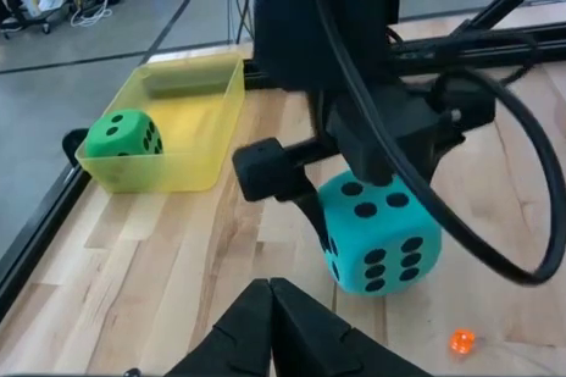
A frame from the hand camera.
Imagine walking toward the camera from a point far beyond both objects along its line of sight. Which would you reach second, the green dice at pixel (123, 134) or the teal die at pixel (383, 249)? Answer in JSON. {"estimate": "the teal die"}
If you rotated the image a half turn, which side of the green dice at pixel (123, 134) would the teal die at pixel (383, 249) be on, left or right? Answer in JSON. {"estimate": "left"}
Pushing the teal die at pixel (383, 249) in a straight line until it touches the green dice at pixel (123, 134): which way does the teal die at pixel (383, 249) travel in the camera's view, left or right? Answer in JSON. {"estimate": "left"}
Rebuilding this photo as paper cutout layers, should the teal die at pixel (383, 249) be placed behind the green dice at pixel (123, 134)? Answer in JSON. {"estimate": "no"}
If this photo were flipped upside down, would the green dice at pixel (123, 134) appear above the teal die at pixel (383, 249)? Answer in JSON. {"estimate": "no"}
